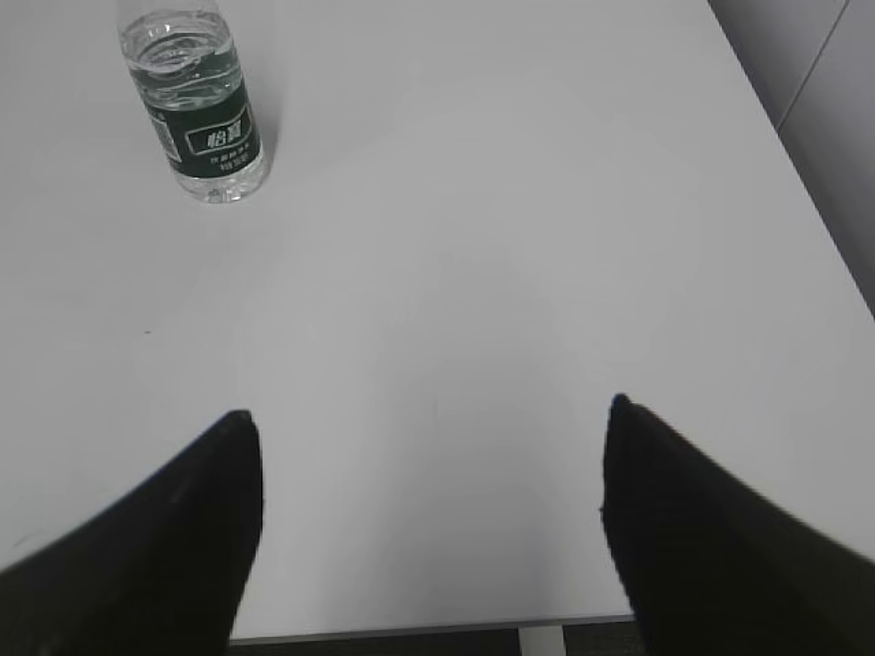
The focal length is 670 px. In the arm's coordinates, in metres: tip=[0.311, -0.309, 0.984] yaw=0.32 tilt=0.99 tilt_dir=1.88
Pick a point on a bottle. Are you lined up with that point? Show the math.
Bottle: at (197, 101)
Where the gripper would land if lowered straight down: (420, 619)
Gap right in the picture ≈ -0.124 m
Gap up in the picture ≈ 0.258 m
Picture right, in the arm's axes = (cos(yaw), sin(yaw)) = (cos(0.32), sin(0.32)) = (0.949, 0.315)
Picture up, in the arm's axes = (-sin(yaw), cos(yaw)) = (-0.315, 0.949)
Move = gap right * picture right + gap up * picture up = -0.124 * (0.949, 0.315) + 0.258 * (-0.315, 0.949) = (-0.199, 0.206) m
Goal = tip + move = (0.311, -0.309) + (-0.199, 0.206) = (0.112, -0.103) m
Distance to move = sqrt((-0.199)^2 + 0.206^2) = 0.286 m
Lined up (within 0.02 m)? 0.286 >= 0.02, so no
